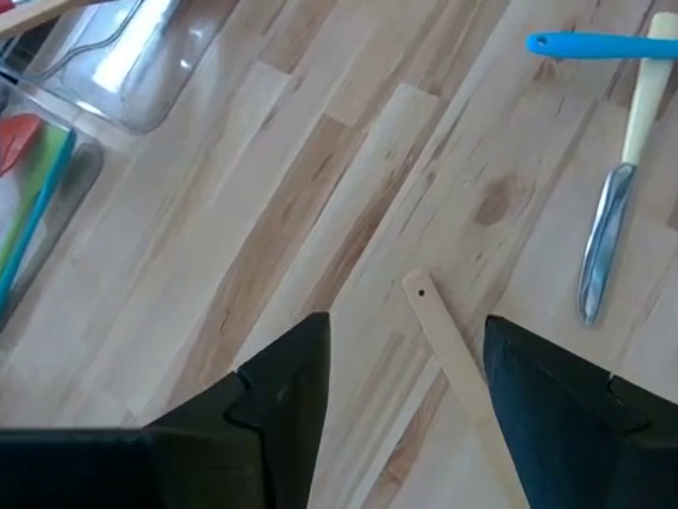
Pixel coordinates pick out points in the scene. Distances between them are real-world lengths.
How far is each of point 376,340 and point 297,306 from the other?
2.57 inches

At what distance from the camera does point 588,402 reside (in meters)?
0.062

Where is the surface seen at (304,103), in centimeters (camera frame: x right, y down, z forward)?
(-2.8, -12.3, 37.6)

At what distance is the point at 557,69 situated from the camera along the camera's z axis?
32.0 centimetres

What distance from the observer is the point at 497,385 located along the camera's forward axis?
0.095 m

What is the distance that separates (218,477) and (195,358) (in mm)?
333

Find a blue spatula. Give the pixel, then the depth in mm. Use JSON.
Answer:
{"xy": [677, 48], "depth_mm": 281}

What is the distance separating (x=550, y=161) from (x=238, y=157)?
24.2 cm

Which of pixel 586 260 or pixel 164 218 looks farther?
pixel 164 218

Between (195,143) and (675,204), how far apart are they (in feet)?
1.197

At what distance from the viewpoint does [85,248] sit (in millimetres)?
412

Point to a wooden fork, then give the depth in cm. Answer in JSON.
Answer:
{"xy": [461, 364], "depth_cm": 29.8}

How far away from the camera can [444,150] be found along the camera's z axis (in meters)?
0.333

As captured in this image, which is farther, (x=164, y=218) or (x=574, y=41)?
(x=164, y=218)

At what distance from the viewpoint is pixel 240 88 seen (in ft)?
1.304

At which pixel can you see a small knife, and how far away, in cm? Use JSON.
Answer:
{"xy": [608, 232], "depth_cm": 28.7}

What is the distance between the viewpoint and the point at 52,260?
420mm

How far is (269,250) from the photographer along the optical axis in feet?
1.178

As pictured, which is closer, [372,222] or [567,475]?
[567,475]

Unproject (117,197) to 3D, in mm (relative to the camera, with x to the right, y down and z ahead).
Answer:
(-195, -51, 413)
